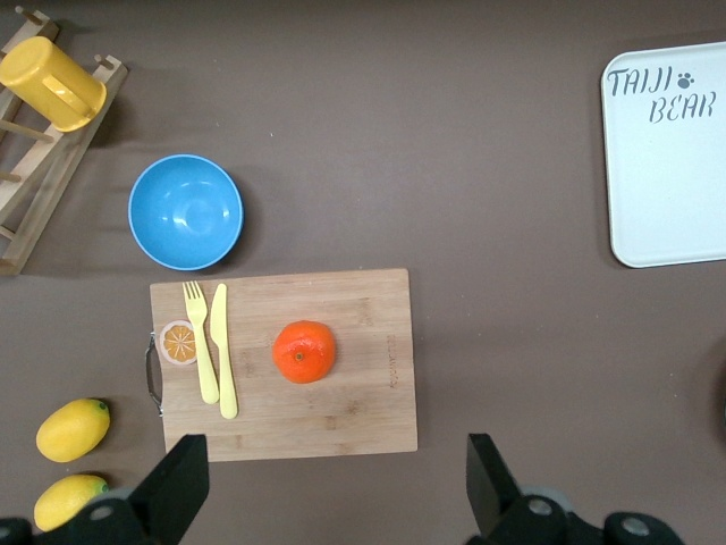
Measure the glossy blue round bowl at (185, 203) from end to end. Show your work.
Physical span ≈ 13.5 cm
Edge pixels: (186, 154), (186, 269)
Apparent span = 269 - 154 = 115 px
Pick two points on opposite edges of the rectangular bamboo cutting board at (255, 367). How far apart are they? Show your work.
Physical span ≈ 32.5 cm
Edge pixels: (161, 373), (412, 359)
Apparent span = √((412 - 161)² + (373 - 359)²) = 251 px
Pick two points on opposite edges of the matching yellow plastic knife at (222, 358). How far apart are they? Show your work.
Physical span ≈ 16.4 cm
Edge pixels: (216, 291), (228, 418)
Apparent span = √((228 - 216)² + (418 - 291)²) = 128 px
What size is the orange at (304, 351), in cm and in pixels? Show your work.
Physical span ≈ 7.3 cm
Edge pixels: (304, 320), (304, 383)
Apparent span = 383 - 320 = 63 px
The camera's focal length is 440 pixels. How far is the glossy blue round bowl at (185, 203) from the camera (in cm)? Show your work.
Distance from the camera = focal length · physical span / apparent span = 440 · 13.5 / 115 = 51.7 cm
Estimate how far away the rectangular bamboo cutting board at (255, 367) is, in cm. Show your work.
Distance from the camera = focal length · physical span / apparent span = 440 · 32.5 / 251 = 57.0 cm
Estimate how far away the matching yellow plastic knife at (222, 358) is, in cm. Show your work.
Distance from the camera = focal length · physical span / apparent span = 440 · 16.4 / 128 = 56.4 cm
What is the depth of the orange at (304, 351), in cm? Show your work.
Distance from the camera = focal length · physical span / apparent span = 440 · 7.3 / 63 = 51.0 cm
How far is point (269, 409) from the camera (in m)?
0.57
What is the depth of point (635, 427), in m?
0.58
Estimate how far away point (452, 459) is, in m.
0.58
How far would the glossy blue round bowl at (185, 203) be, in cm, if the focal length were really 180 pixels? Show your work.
Distance from the camera = focal length · physical span / apparent span = 180 · 13.5 / 115 = 21.1 cm
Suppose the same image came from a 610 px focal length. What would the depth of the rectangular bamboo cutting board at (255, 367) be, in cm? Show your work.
Distance from the camera = focal length · physical span / apparent span = 610 · 32.5 / 251 = 79.0 cm
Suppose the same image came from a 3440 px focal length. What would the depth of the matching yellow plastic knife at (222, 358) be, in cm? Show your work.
Distance from the camera = focal length · physical span / apparent span = 3440 · 16.4 / 128 = 440.7 cm
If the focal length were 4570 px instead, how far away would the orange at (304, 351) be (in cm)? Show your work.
Distance from the camera = focal length · physical span / apparent span = 4570 · 7.3 / 63 = 529.5 cm
